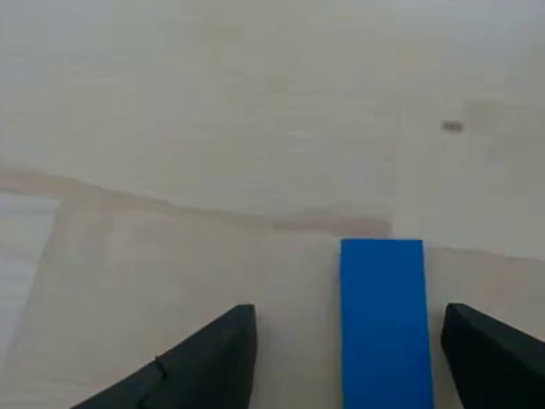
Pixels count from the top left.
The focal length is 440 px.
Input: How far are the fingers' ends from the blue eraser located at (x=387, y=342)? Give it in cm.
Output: Roughly 1.1 centimeters
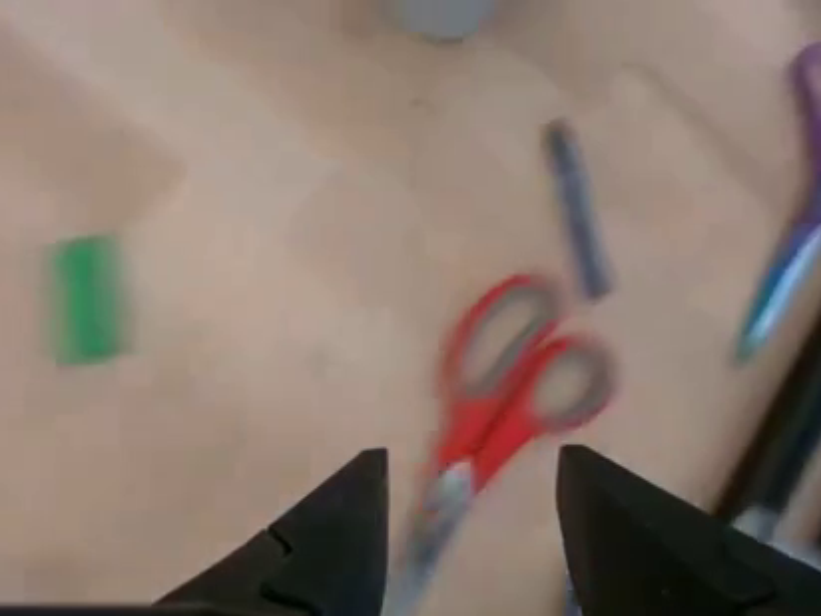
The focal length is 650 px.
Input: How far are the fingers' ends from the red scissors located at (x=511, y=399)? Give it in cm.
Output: Roughly 18.3 centimeters
